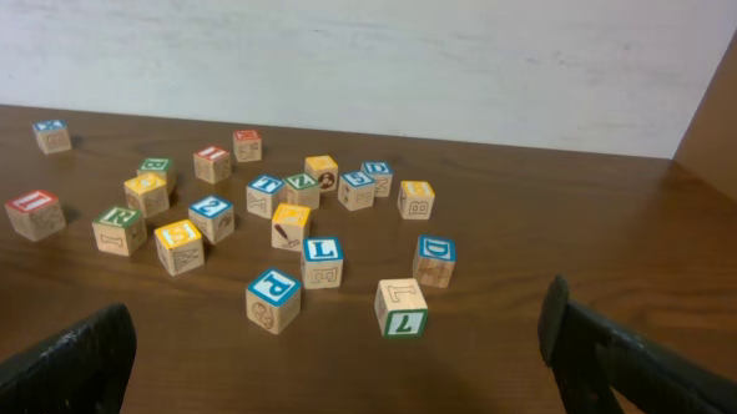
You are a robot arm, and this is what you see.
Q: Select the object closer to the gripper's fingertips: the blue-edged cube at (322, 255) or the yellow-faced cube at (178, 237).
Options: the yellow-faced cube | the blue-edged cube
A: the blue-edged cube
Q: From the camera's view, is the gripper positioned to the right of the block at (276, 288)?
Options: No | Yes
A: Yes
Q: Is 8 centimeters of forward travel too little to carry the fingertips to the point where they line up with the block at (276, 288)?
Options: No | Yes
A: Yes
